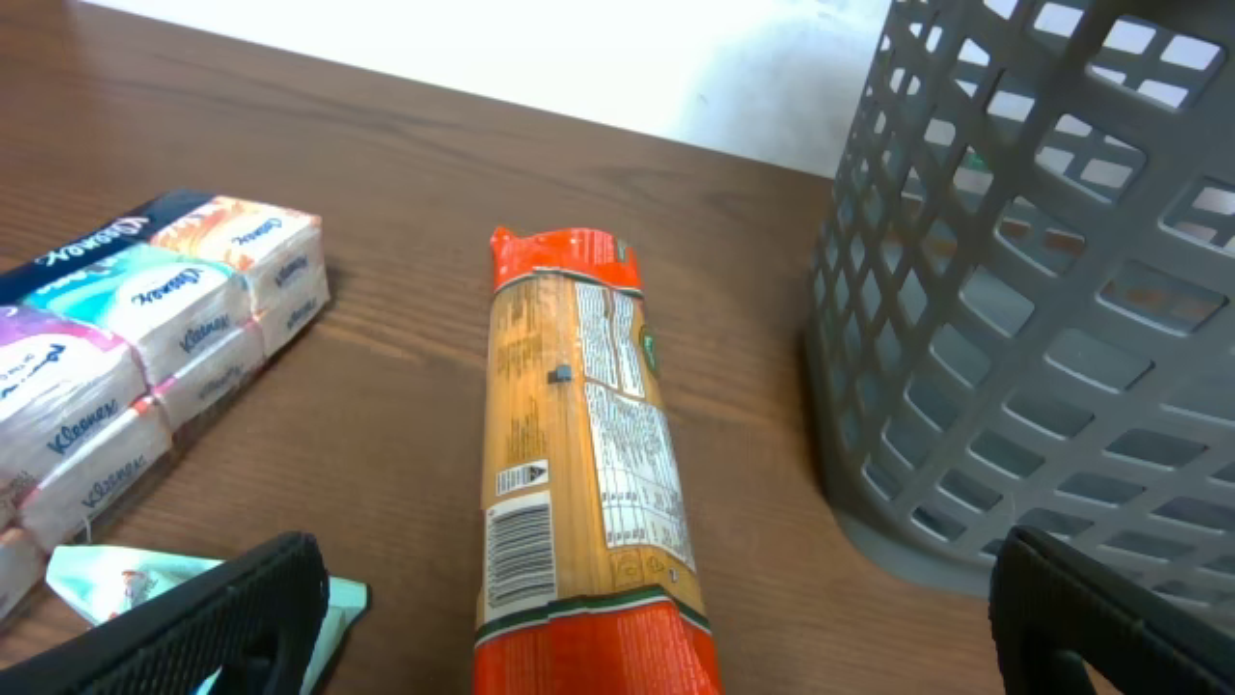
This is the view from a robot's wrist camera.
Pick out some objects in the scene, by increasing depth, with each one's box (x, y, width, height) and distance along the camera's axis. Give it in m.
- gray plastic basket: [807, 0, 428, 622]; 0.171 m
- light green packet: [46, 544, 323, 151]; 0.174 m
- Kleenex tissue pack: [0, 191, 330, 427]; 0.216 m

